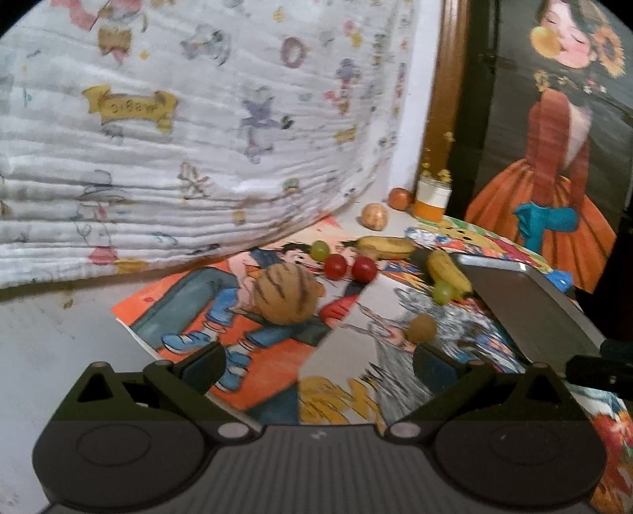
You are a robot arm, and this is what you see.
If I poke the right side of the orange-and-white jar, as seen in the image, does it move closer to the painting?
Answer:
no
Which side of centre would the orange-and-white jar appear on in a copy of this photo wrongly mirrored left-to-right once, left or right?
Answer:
left
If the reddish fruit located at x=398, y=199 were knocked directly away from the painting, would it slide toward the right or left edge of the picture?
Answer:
left
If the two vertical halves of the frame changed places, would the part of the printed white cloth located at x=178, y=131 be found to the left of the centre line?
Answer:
no
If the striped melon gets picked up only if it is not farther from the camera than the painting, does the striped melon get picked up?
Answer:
yes
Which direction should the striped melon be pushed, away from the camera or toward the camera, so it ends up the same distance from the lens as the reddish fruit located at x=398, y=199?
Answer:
away from the camera
